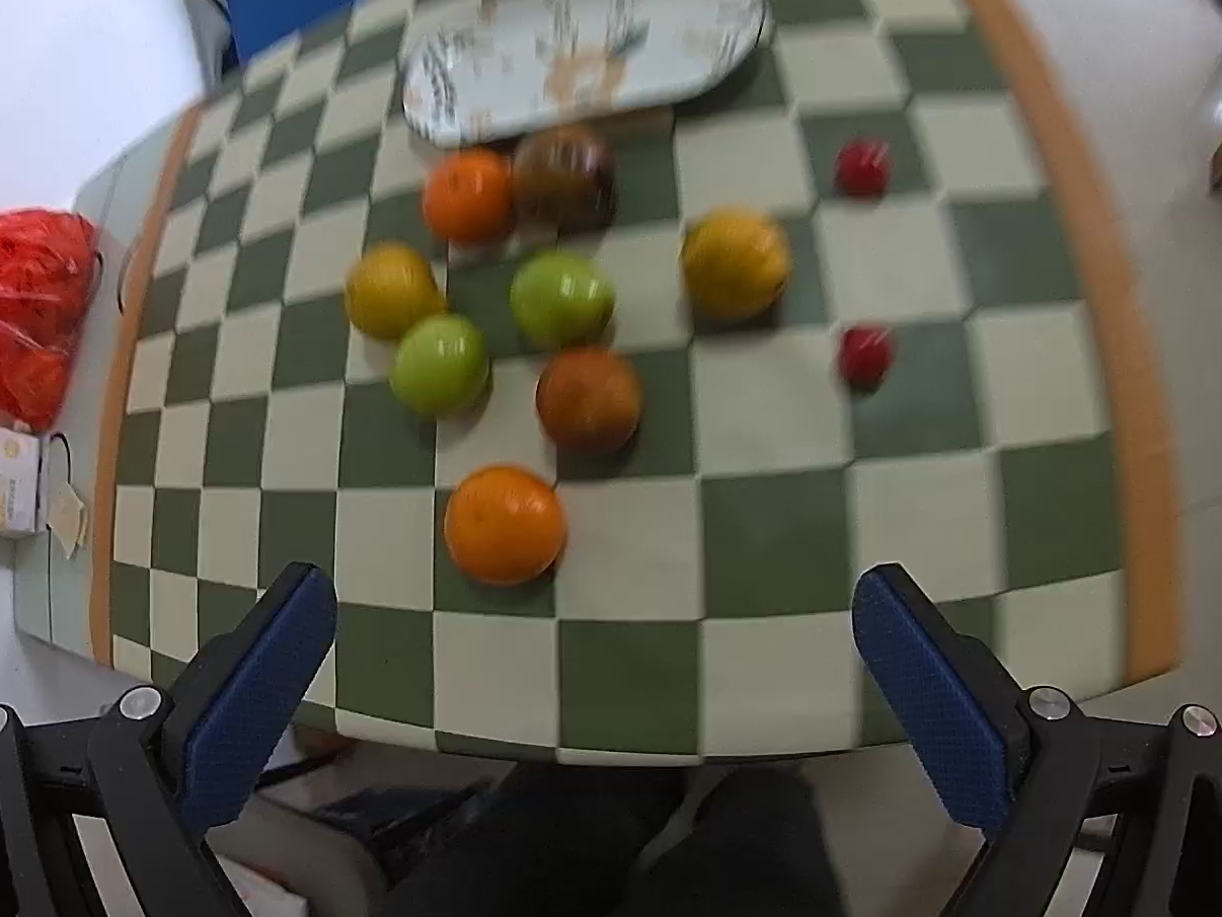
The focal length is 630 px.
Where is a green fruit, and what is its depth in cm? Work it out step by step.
Location: (442, 362)
Endpoints: (403, 340), (480, 392)
Size in pixels = sqrt((480 - 403)^2 + (392 - 340)^2) = 93 px
Actual size ≈ 5.5 cm
Depth = focal length * actual size / size in pixels = 630 * 5.5 / 93 = 37.3 cm
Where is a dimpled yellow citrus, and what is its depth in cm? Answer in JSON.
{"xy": [729, 289], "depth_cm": 31.1}
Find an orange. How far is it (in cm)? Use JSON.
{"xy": [504, 517], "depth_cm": 30.6}
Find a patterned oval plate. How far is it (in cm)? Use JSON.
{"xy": [650, 32], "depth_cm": 41.8}
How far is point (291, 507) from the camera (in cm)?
41.9
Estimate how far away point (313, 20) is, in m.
0.920
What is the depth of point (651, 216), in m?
0.383
